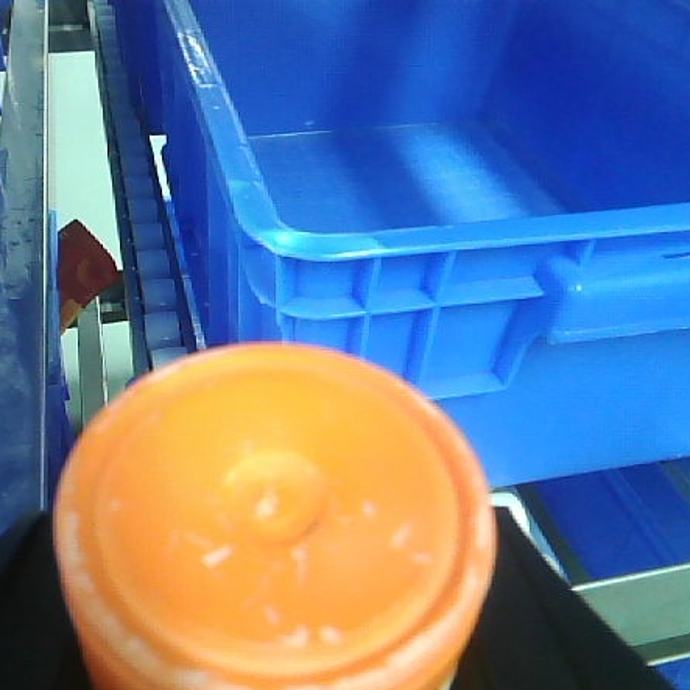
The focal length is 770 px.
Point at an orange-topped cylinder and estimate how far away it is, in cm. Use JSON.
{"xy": [274, 521], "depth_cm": 8.2}
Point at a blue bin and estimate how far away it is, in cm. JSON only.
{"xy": [502, 201], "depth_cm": 59.9}
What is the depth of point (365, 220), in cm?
58.1
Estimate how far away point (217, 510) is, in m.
0.083
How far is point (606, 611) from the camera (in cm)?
33.9
